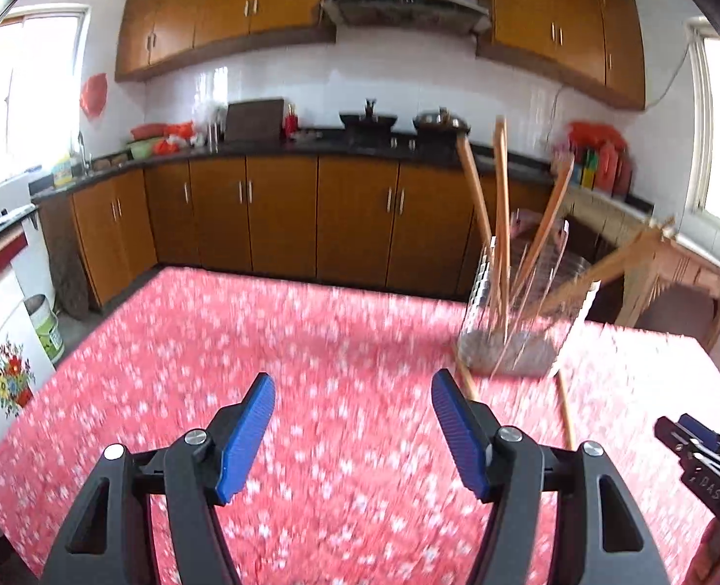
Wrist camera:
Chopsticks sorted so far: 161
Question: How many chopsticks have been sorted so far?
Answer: So far, 161 chopsticks have been sorted.

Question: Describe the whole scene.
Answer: A table with a pinkish-red and white floral cover fills the foreground, with a metal holder containing wooden chopsticks towards the right and dark gripper jaws with blue pads at the bottom. Behind it is a kitchen with brown wooden cabinets, a dark countertop with pans on it, and a range hood above. Windows let in light on both sides.

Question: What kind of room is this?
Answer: A home kitchen

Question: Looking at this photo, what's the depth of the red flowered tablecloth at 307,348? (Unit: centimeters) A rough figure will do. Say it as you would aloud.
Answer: thirty-four centimetres

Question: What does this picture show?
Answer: It shows a kitchen seen over a table with a pinkish-red floral cover, with a metal holder of chopsticks on the table and dark gripper jaws in the foreground.

